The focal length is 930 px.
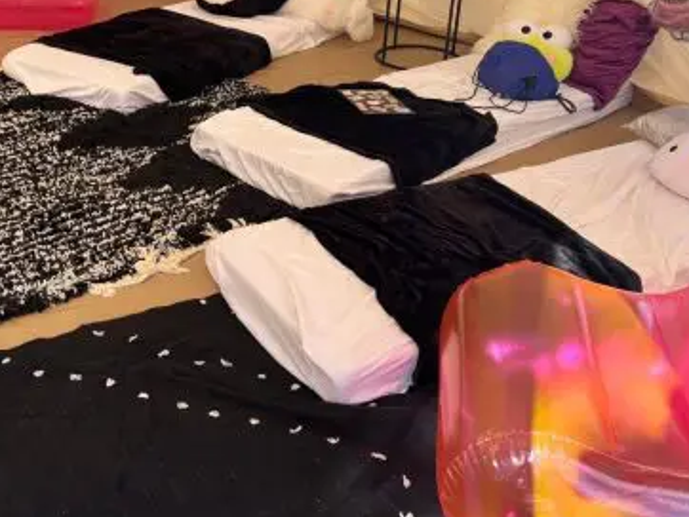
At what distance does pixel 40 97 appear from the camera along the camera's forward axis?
3285 mm

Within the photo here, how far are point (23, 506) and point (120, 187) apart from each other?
128cm

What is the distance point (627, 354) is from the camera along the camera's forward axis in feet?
6.29

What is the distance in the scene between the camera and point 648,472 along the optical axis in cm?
156

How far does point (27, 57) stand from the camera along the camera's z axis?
11.2 ft

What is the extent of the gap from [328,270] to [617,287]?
690 millimetres

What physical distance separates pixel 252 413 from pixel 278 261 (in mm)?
389

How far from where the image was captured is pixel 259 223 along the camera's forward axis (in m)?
2.50

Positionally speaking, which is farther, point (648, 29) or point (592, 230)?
point (648, 29)

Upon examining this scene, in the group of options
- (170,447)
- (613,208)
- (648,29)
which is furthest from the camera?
(648,29)

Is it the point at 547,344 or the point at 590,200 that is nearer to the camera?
the point at 547,344

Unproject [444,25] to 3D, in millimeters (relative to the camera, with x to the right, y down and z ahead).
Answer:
(460, -1075, 4252)

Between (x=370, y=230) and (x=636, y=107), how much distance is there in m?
1.82

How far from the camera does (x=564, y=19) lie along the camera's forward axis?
351 cm

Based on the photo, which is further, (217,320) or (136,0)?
(136,0)

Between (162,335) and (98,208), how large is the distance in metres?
0.65

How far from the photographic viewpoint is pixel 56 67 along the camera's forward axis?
11.0 ft

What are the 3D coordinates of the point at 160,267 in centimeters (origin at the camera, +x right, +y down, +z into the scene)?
(-48, 2, 242)

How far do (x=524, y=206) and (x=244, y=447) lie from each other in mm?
1099

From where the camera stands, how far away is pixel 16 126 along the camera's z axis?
3073 mm

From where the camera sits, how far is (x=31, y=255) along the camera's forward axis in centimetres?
239

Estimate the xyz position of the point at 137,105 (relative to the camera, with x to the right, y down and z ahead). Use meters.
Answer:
(-0.75, -0.56, 3.31)

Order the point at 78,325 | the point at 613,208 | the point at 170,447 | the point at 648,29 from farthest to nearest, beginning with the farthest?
the point at 648,29
the point at 613,208
the point at 78,325
the point at 170,447
